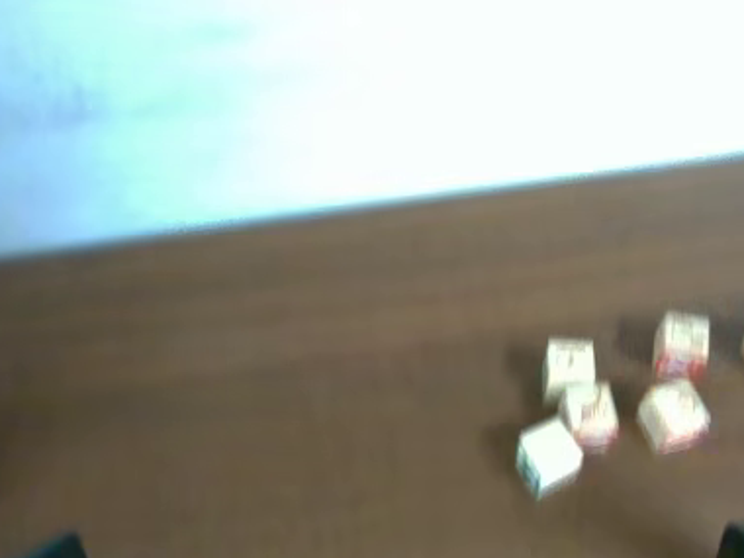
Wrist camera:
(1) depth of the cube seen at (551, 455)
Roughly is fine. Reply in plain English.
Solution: The camera is 0.39 m from the cube seen at (551, 455).
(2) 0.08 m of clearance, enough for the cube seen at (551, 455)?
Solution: yes
